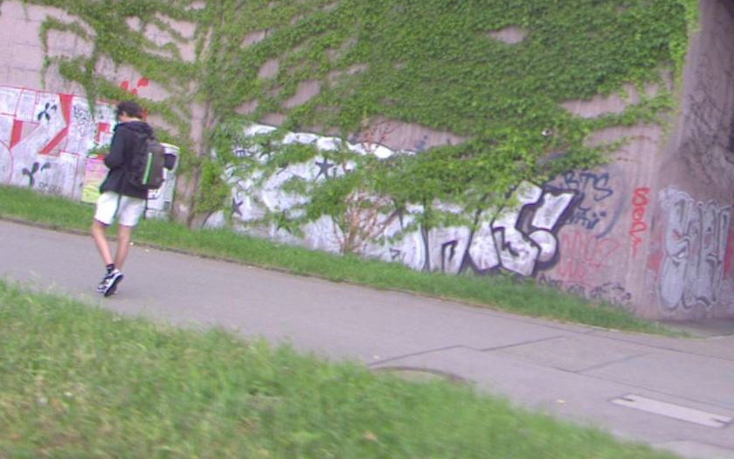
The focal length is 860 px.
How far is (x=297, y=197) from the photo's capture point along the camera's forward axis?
54.0 ft

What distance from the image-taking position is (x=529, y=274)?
1325 cm

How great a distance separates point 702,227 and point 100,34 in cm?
1271

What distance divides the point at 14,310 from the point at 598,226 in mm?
8083

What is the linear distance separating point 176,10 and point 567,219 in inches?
373

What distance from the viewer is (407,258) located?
48.6 ft

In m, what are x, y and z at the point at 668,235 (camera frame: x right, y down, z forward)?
(4.53, 0.10, 12.51)

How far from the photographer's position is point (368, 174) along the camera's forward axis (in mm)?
15450

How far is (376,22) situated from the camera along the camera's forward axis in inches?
607

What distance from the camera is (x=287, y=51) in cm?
1677

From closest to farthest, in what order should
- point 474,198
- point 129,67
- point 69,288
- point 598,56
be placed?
point 69,288
point 598,56
point 474,198
point 129,67

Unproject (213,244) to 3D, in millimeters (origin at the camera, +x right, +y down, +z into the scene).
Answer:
(-2272, 212, 14048)

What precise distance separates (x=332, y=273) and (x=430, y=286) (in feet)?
4.79

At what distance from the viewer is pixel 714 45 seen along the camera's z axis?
13.1 meters

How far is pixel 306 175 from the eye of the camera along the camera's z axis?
16.4m

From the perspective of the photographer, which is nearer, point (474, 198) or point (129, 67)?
point (474, 198)

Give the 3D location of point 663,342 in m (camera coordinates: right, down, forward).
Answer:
(3.75, 1.39, 10.51)

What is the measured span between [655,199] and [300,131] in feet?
23.3

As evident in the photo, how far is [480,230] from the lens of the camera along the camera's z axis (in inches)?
549

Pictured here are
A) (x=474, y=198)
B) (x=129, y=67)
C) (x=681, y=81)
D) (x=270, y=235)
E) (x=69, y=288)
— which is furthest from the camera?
(x=129, y=67)

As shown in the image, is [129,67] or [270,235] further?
[129,67]

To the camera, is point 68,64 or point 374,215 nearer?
point 374,215

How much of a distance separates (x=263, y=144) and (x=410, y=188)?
3.51m
